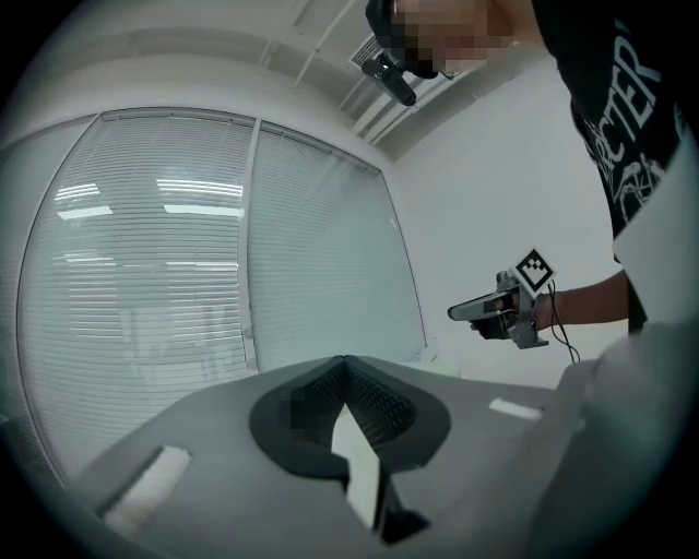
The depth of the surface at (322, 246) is thirty-two inches.
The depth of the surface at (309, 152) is thirty-seven inches.
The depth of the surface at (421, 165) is fifty-seven inches.
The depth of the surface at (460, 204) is forty-six inches.
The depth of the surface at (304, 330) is twenty-five inches.
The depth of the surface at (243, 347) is nineteen inches.
